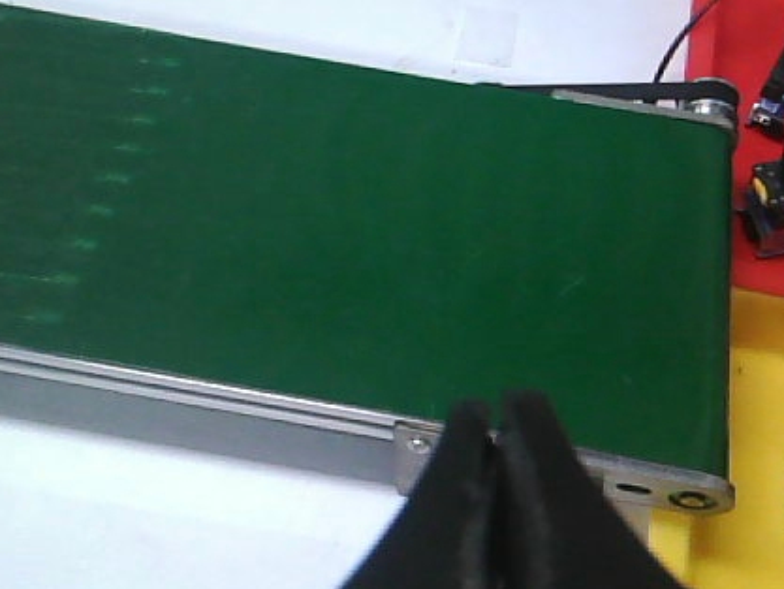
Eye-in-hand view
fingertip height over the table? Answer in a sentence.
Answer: The drop is 243 mm.
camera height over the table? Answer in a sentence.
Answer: The camera is at 357 mm.
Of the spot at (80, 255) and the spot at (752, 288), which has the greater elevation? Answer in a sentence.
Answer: It's the spot at (80, 255).
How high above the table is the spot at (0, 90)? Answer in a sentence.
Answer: It's 70 mm up.
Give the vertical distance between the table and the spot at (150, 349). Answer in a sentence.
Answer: Its height is 69 mm.
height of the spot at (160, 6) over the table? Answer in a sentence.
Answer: It's 0 mm up.
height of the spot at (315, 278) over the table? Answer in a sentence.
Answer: Its height is 68 mm.
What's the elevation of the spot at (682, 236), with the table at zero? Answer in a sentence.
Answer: Its height is 68 mm.
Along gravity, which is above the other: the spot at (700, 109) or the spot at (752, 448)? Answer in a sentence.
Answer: The spot at (700, 109) is higher.
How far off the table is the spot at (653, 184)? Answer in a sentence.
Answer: Its height is 68 mm.
